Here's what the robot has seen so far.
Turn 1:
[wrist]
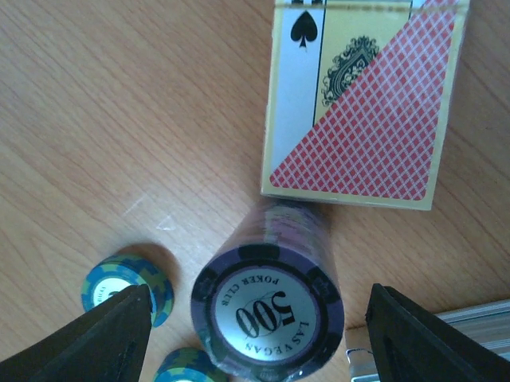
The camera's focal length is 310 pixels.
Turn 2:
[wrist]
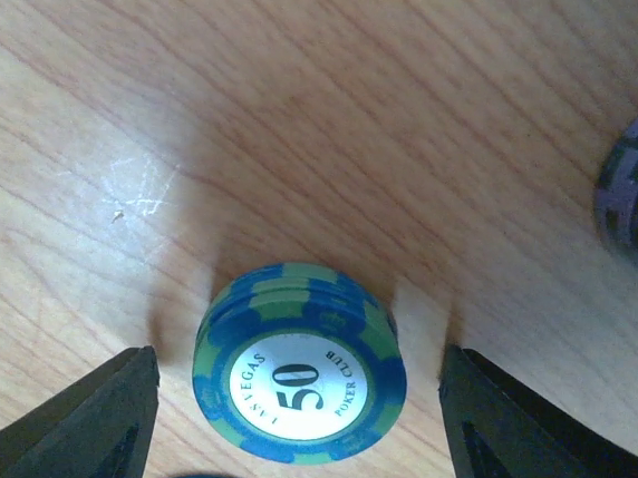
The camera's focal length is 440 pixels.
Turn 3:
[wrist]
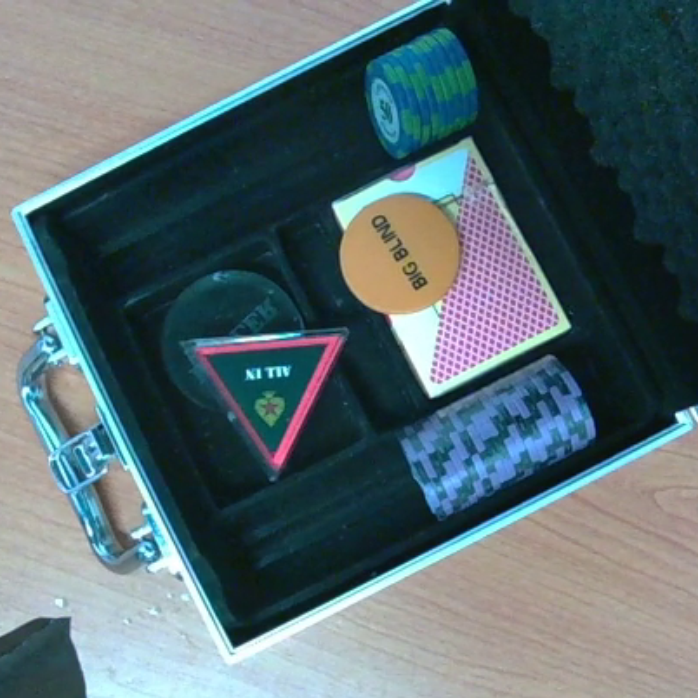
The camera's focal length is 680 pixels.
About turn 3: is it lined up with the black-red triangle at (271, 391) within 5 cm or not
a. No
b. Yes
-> a.
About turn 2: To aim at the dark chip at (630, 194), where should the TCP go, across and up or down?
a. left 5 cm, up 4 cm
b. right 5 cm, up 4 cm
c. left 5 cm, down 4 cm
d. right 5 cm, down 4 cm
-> b.
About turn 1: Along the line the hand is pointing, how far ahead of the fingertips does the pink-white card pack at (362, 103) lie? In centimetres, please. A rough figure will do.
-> 4 cm
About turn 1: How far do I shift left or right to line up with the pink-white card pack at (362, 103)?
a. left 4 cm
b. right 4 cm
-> b.
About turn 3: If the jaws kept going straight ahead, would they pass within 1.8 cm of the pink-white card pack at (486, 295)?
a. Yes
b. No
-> b.
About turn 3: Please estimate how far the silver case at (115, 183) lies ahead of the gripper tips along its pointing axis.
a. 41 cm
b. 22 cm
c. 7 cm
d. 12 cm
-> b.
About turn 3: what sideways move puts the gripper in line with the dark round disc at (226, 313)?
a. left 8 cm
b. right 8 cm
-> a.
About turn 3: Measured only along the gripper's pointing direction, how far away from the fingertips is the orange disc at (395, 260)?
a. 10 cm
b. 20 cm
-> b.
